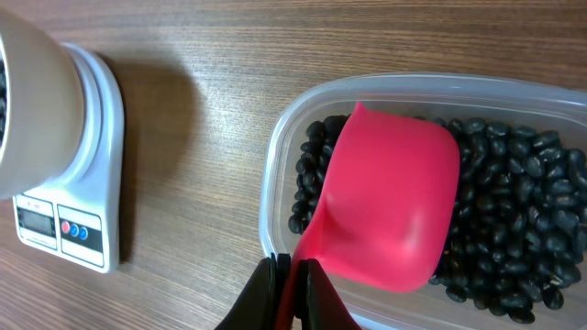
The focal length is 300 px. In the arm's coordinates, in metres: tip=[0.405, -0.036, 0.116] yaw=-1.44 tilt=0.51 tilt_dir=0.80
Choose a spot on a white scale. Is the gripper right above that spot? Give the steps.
White scale: pixel (66, 211)
Spot straight below the gripper: (289, 273)
Offset right in the picture: about -0.283 m
Offset up in the picture: about -0.019 m, after correcting for the viewing angle (in raw pixels, the point is above the landing spot)
Picture right, in the arm's axes = (cos(yaw), sin(yaw)) = (cos(-1.44), sin(-1.44)) = (0.130, -0.991)
Picture up, in the arm's axes = (-sin(yaw), cos(yaw)) = (0.991, 0.130)
Move = offset right * picture right + offset up * picture up = -0.283 * (0.130, -0.991) + (-0.019) * (0.991, 0.130) = (-0.056, 0.278) m
Target = tip + move = (0.405, -0.036) + (-0.056, 0.278) = (0.349, 0.242) m
Distance to move = sqrt((-0.056)^2 + 0.278^2) = 0.284 m
Lined up (within 0.02 m)? 0.284 >= 0.02, so no
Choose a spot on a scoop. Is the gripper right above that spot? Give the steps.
Scoop: pixel (373, 236)
Spot straight below the gripper: (289, 273)
Offset right in the picture: about 0.024 m
Offset up in the picture: about 0.004 m
Picture right, in the arm's axes = (cos(yaw), sin(yaw)) = (cos(-1.44), sin(-1.44)) = (0.130, -0.991)
Picture up, in the arm's axes = (-sin(yaw), cos(yaw)) = (0.991, 0.130)
Move = offset right * picture right + offset up * picture up = 0.024 * (0.130, -0.991) + 0.004 * (0.991, 0.130) = (0.007, -0.023) m
Target = tip + move = (0.405, -0.036) + (0.007, -0.023) = (0.412, -0.059) m
Distance to move = sqrt(0.007^2 + (-0.023)^2) = 0.024 m
Lined up (within 0.02 m)? 0.024 >= 0.02, so no
